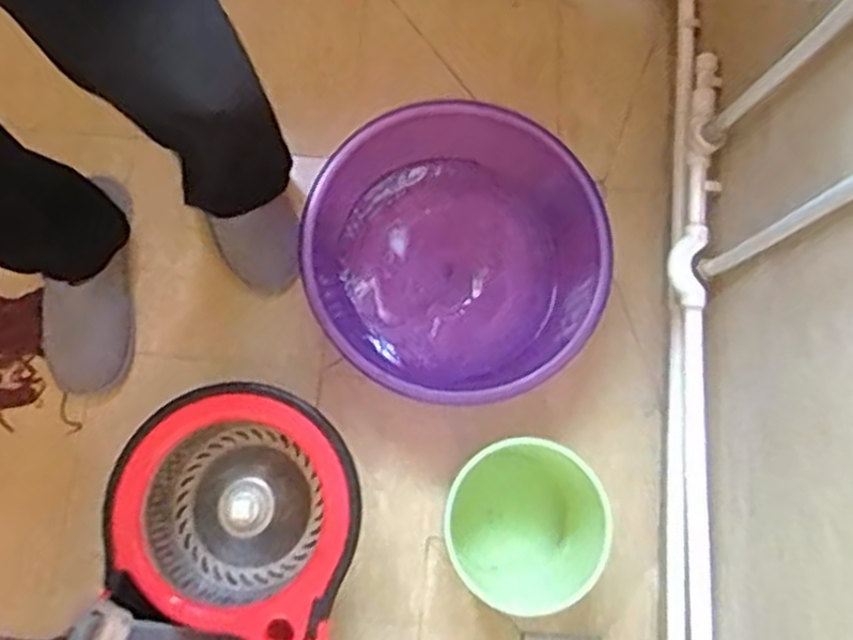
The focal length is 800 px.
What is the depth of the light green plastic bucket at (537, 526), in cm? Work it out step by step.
Endpoints: (527, 436), (527, 618)
Physical size ≈ 21.6 cm
Size in pixels = 618 - 436 = 182 px
Distance from the camera = focal length × physical size / size in pixels = 800 × 21.6 / 182 = 94.9 cm
